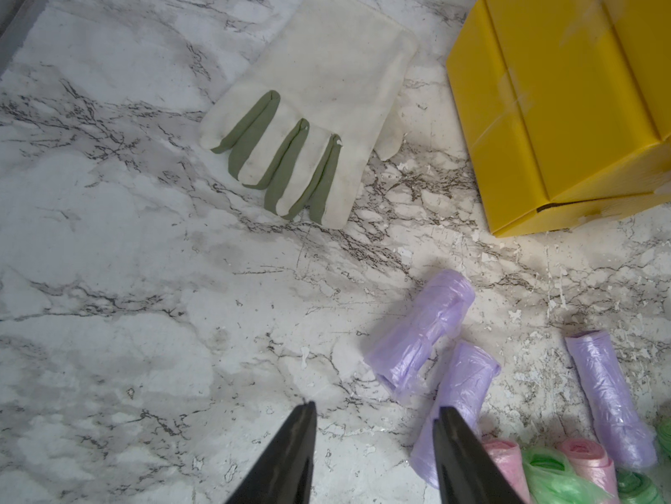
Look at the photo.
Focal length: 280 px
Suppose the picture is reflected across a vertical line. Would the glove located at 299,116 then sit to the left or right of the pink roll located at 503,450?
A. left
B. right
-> B
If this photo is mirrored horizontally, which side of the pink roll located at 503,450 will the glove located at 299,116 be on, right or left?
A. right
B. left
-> A
